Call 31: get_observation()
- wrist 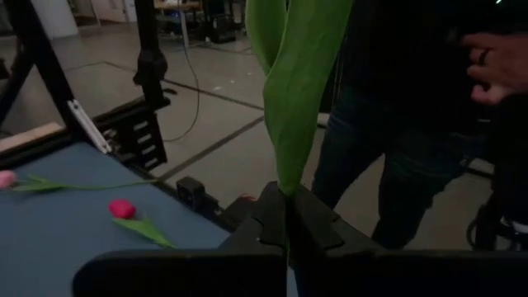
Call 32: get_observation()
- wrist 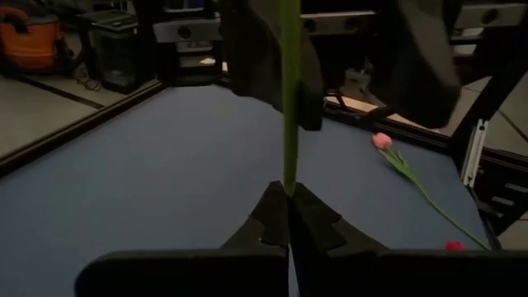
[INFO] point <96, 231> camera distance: 33.3 cm
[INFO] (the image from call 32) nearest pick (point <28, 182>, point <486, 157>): point <28, 182>
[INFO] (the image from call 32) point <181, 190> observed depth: 41.3 cm
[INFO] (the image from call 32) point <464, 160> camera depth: 58.1 cm
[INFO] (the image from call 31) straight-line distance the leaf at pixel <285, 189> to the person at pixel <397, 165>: 71.0 cm
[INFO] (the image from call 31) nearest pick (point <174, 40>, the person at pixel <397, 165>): the person at pixel <397, 165>
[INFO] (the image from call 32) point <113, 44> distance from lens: 211.5 cm
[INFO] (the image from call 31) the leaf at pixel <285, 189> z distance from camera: 9.3 cm
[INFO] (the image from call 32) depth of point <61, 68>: 237.2 cm
